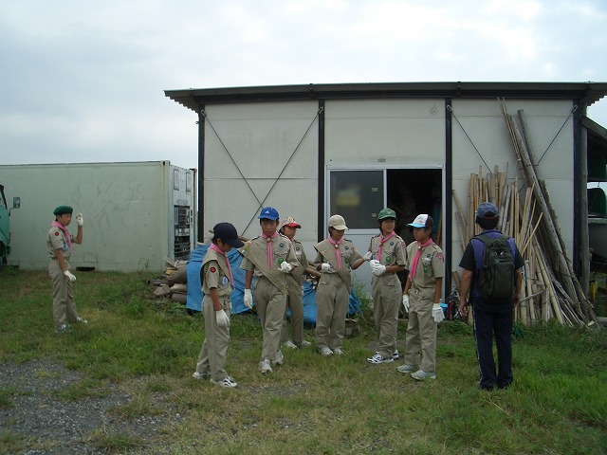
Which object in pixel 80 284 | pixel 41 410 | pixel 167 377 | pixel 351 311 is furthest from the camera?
pixel 80 284

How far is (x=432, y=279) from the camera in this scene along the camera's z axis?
232 inches

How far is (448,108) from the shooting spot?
366 inches

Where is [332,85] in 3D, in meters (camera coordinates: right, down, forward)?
(0.49, -2.41, 9.21)

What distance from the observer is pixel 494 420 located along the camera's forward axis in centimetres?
450

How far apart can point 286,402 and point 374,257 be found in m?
2.53

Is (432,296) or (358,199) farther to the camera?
(358,199)

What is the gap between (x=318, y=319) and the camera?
691cm

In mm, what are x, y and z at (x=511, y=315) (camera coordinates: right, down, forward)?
(2031, 856, 5293)

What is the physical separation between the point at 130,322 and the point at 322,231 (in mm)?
3456

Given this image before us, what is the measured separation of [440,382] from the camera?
5684 millimetres

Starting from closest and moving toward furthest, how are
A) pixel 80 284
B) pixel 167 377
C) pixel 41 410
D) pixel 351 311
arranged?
pixel 41 410
pixel 167 377
pixel 351 311
pixel 80 284

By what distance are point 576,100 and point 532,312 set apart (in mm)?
3781

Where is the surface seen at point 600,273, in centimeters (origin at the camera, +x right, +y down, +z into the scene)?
(684, 106, 1248)

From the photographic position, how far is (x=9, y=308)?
9.26 meters

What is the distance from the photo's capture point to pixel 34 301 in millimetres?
9742

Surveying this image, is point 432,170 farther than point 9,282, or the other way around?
point 9,282

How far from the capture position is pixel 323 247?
6.93 meters

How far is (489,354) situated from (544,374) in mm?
1138

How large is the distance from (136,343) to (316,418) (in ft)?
10.5

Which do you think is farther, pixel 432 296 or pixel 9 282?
pixel 9 282

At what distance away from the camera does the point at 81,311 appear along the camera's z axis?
8945 mm

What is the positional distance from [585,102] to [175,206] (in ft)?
30.4
